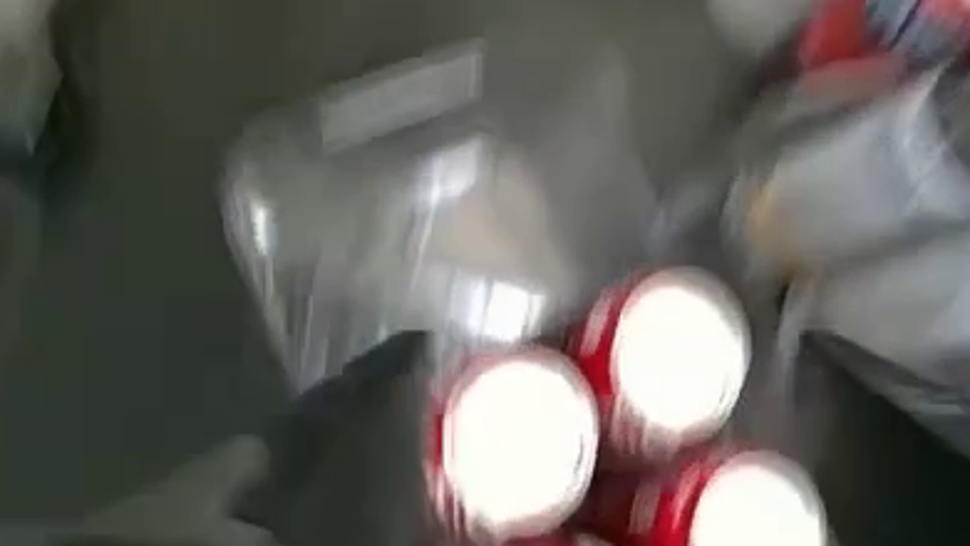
Give the along-axis distance from the fingertip plane to the red Coca-Cola can at (661, 341). Reply in plain English. -> 17.0 centimetres more.
What's the depth of the red soda can at (909, 13) in this frame? Reply in plain English. -> It's about 39.2 centimetres away.
Determine, in the wrist camera frame, whether the TCP must shift up or down to point straight at the red soda can at (909, 13). Reply in plain English. -> Up, in its own frame.
